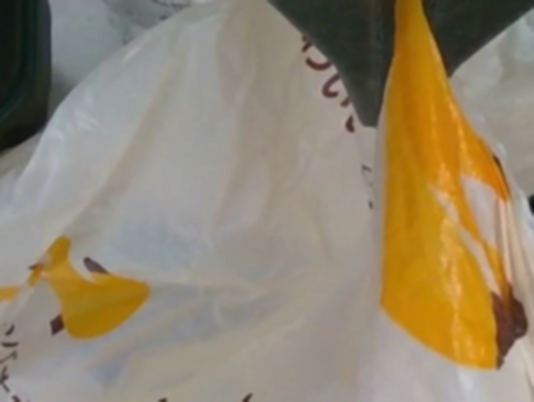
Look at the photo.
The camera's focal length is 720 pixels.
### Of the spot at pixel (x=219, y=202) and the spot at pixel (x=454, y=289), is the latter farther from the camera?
No

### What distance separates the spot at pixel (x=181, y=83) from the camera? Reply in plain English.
Looks like 221mm.

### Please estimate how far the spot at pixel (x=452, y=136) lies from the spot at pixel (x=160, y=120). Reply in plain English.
My estimate is 144mm.

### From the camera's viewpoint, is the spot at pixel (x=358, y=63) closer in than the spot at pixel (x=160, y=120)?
Yes

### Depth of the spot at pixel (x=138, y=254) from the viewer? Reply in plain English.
232mm.

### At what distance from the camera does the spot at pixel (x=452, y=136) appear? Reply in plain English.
About 92mm.

